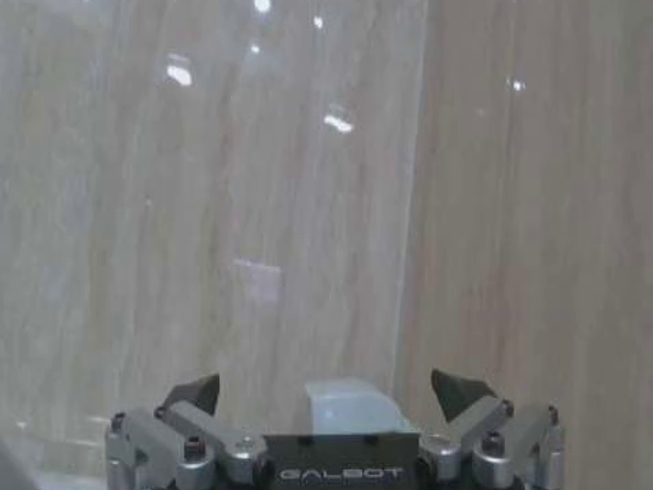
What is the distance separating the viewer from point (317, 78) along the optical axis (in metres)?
0.72

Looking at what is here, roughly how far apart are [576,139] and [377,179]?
0.36m

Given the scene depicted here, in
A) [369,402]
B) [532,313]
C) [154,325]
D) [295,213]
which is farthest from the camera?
[295,213]

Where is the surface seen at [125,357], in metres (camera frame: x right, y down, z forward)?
(-0.284, 0.119, 0.615)

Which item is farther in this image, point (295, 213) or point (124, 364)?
point (295, 213)

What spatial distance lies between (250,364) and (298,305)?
3.79 inches

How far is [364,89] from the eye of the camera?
74.0cm

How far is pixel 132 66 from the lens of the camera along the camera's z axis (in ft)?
2.17

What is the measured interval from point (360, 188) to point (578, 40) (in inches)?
14.24

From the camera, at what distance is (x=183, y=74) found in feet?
2.22

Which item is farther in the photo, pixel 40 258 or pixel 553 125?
pixel 40 258

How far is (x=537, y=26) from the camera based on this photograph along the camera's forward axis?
468 millimetres

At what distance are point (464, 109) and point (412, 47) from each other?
0.660 feet

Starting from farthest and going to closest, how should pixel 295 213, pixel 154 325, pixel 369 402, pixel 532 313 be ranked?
pixel 295 213
pixel 154 325
pixel 369 402
pixel 532 313

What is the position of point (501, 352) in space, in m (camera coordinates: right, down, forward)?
(0.180, 0.083, 0.465)

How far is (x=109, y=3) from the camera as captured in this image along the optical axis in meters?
0.66

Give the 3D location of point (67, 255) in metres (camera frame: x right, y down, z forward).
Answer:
(-0.368, 0.011, 0.616)

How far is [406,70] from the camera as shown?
762mm

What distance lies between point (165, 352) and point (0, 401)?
21.9cm

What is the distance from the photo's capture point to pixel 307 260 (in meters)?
0.68

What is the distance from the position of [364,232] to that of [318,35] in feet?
0.84

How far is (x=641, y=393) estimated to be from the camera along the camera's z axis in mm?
302
